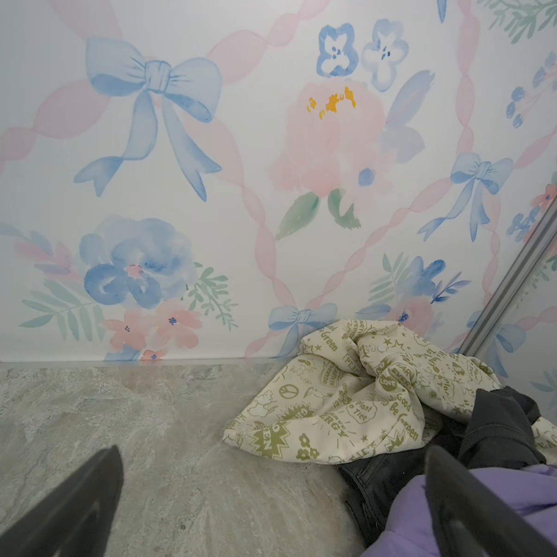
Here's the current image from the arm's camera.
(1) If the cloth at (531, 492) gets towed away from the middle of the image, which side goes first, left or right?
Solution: right
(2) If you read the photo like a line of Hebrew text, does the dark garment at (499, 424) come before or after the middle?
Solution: before
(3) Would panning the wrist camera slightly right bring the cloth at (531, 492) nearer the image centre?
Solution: yes
